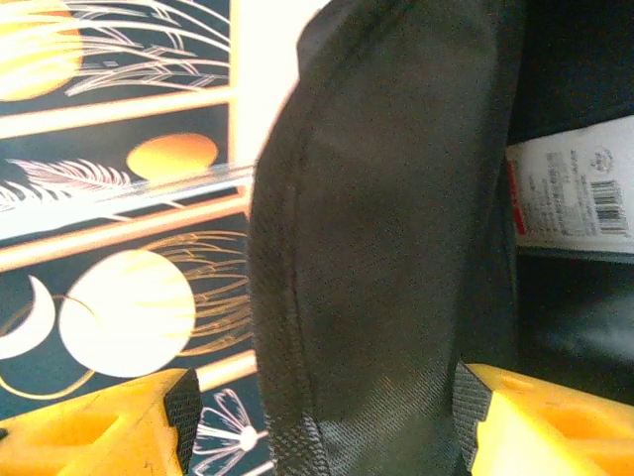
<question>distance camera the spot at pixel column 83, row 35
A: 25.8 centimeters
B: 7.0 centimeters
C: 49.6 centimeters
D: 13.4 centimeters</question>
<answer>C</answer>
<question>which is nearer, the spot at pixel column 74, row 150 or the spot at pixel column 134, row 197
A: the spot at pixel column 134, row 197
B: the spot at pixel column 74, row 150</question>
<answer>B</answer>
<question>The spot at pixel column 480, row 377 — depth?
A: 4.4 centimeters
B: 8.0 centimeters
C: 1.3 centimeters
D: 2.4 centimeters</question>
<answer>B</answer>
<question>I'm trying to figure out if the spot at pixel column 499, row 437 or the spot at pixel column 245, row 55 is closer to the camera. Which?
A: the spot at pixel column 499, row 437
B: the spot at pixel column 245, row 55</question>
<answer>A</answer>
